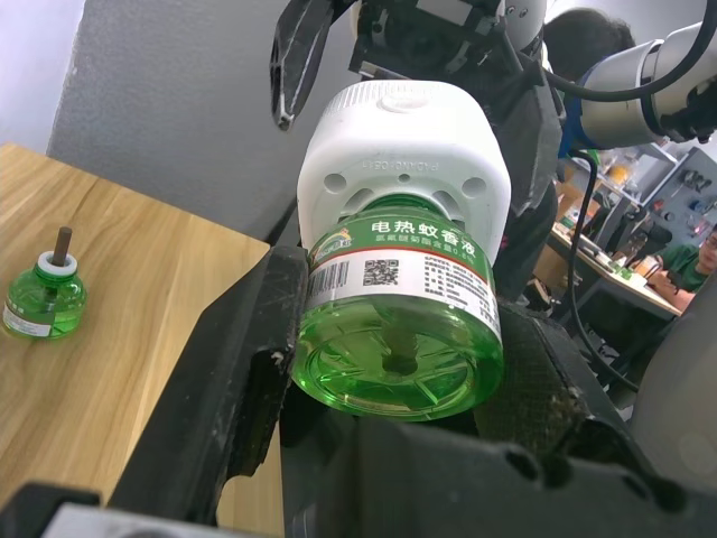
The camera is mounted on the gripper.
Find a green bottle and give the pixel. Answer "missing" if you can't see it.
column 398, row 325
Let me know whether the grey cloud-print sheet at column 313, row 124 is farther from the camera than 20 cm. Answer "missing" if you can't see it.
missing
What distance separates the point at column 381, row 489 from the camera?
Approx. 5.0 cm
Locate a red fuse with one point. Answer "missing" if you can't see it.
missing
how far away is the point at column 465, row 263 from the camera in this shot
Approx. 8.0 cm
